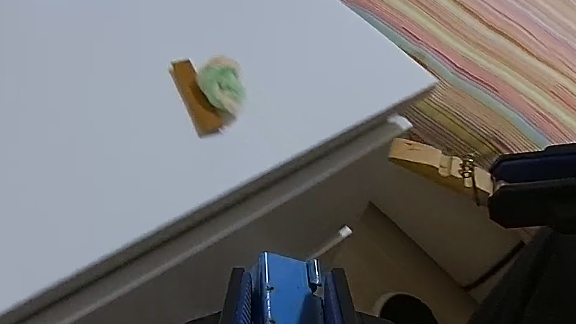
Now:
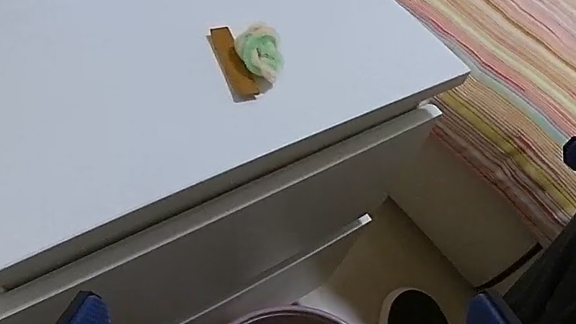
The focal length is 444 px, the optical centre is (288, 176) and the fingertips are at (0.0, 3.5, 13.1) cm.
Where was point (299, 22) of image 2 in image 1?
[263, 50]
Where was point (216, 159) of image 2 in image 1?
[185, 199]
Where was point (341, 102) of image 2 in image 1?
[310, 124]
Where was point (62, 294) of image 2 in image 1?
out of view
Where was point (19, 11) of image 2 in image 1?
out of view
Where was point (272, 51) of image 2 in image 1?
[233, 83]
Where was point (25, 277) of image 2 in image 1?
[11, 322]
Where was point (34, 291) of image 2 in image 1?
out of view
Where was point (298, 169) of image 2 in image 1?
[270, 197]
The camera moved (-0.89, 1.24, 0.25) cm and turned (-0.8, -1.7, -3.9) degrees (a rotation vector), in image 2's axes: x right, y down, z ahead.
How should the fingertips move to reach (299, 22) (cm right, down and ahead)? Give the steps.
Same point in image 1: (263, 50)
Lens distortion: too large to triangulate
Estimated depth ~ 28.6 cm
Right of the camera ~ 0.8 cm
Down from the camera ~ -10.3 cm
From the fingertips = (right, down, depth) - fingertips = (0.8, -10.3, 28.6) - (0.0, 3.5, 13.1) = (0.8, -13.8, 15.5) cm
Is that point where the fingertips would close? no
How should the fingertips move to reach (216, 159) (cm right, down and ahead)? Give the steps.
Same point in image 1: (185, 199)
Lens distortion: small
Corrected for the turn = (185, 199) rotated by (0.8, 1.7, 3.9) degrees = (198, 186)
Disparity in y = 186 - 159 = 27 px
Pixels from centre = 186 - 176 = 10 px
Depth = (focal length * move down - pixels from centre * move ahead) / disparity = (444 * 1.24 - 10 * 0.25) / 27 = (550.56 - 2.5) / 27 = 548.06 / 27 = 20.3 cm
Right of the camera = (x - centre x) * depth / focal length = (216 - 288) * 20.3 / 444 = -3.3 cm
Down from the camera = (y - centre y) * depth / focal length = (159 - 176) * 20.3 / 444 = -0.8 cm
From the fingertips = (right, down, depth) - fingertips = (-3.3, -0.8, 20.3) - (0.0, 3.5, 13.1) = (-3.3, -4.3, 7.2) cm
Is that point where the fingertips would close? no
